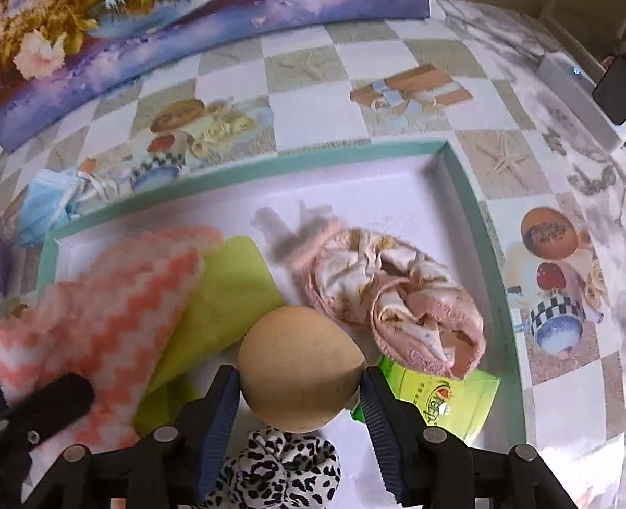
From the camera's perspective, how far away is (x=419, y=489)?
0.058m

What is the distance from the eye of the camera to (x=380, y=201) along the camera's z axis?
19.3 cm

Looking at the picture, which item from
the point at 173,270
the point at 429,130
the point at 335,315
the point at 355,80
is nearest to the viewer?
the point at 173,270

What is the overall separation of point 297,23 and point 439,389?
343mm

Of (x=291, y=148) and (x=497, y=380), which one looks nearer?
(x=497, y=380)

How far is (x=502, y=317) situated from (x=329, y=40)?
27.6 cm

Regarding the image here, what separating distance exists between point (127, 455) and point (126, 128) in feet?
0.943

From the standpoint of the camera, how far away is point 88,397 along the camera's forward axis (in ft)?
0.327

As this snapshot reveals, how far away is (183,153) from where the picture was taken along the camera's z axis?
22.7cm

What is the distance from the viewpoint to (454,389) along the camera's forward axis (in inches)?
5.09

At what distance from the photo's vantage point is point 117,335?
0.113 metres

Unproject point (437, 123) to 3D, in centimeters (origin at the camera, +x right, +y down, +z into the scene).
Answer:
(9.3, -10.0, 21.4)

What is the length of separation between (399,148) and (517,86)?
0.180 m

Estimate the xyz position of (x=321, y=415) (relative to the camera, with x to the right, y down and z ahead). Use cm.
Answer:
(0.4, 6.0, 11.0)

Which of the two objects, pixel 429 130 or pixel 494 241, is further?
pixel 429 130

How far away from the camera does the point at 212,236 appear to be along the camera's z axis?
16.5cm

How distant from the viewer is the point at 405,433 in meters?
0.075
